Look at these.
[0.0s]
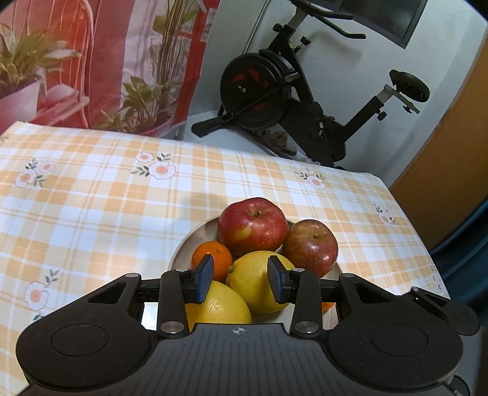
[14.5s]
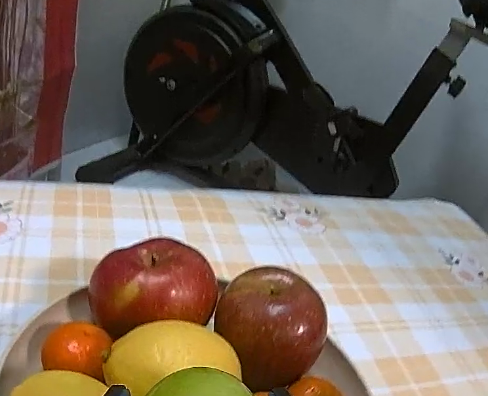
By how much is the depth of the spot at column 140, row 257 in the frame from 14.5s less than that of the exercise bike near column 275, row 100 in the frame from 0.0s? 0.880 m
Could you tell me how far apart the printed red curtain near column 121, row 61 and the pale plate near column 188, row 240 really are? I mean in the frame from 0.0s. 0.578 m
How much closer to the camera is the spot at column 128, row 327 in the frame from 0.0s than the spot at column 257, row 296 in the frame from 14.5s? 0.194 m
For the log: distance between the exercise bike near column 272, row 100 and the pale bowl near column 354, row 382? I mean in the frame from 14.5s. 1.087 m
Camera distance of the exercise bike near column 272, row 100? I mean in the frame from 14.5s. 1.283 m
